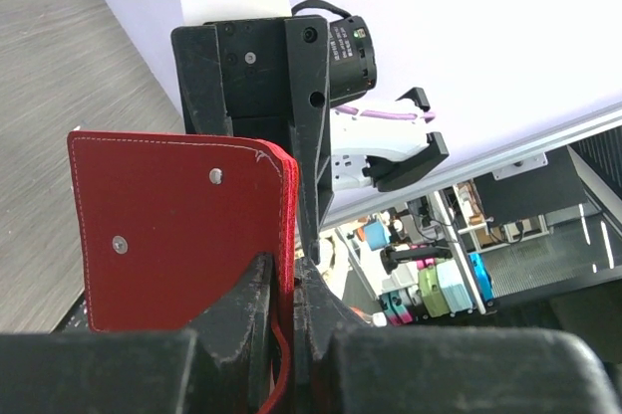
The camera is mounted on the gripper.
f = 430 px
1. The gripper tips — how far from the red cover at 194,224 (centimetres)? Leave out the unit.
3.2
